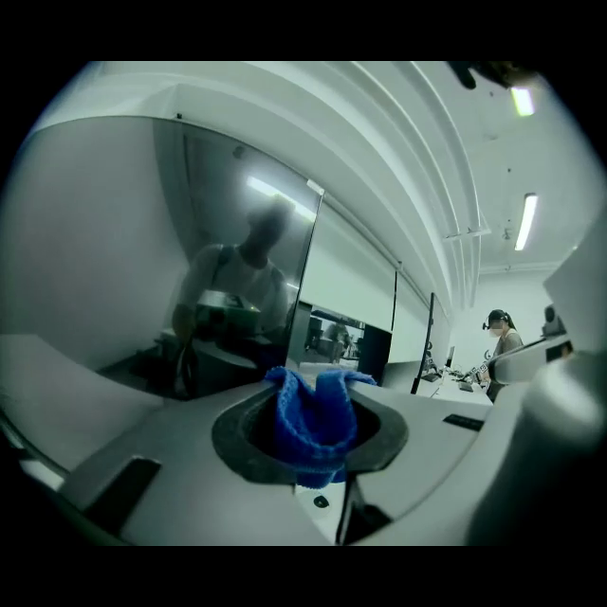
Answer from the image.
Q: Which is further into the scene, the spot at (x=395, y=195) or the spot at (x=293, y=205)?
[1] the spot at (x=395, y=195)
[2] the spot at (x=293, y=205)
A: [1] the spot at (x=395, y=195)
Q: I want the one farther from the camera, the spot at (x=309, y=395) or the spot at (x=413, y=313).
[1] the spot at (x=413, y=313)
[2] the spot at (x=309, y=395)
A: [1] the spot at (x=413, y=313)
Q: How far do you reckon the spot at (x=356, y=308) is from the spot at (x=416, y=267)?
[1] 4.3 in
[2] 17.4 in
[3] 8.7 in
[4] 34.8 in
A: [4] 34.8 in
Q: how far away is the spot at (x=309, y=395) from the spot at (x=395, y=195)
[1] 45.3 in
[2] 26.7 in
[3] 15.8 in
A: [1] 45.3 in
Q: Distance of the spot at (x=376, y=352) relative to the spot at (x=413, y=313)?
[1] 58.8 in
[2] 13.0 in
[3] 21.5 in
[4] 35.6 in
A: [4] 35.6 in
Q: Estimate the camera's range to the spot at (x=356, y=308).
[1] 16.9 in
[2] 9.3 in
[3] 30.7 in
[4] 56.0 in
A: [3] 30.7 in
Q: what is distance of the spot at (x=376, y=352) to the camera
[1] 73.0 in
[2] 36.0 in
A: [2] 36.0 in
